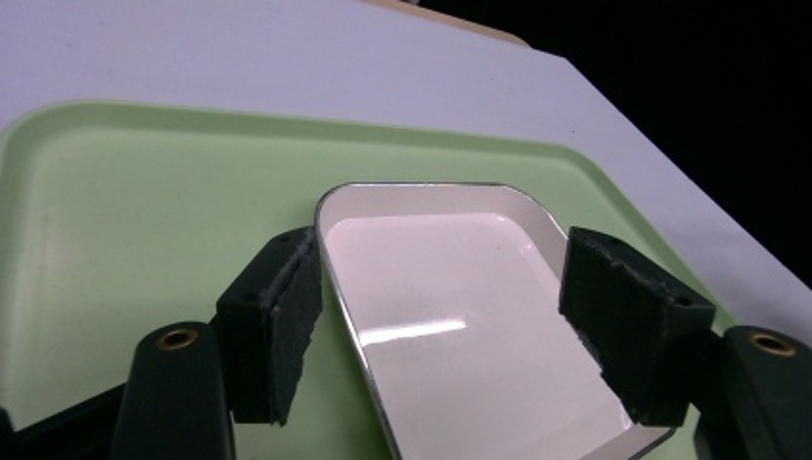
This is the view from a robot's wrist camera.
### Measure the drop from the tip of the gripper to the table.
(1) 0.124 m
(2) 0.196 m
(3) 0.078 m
3

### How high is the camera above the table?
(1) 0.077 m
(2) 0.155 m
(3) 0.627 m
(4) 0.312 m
2

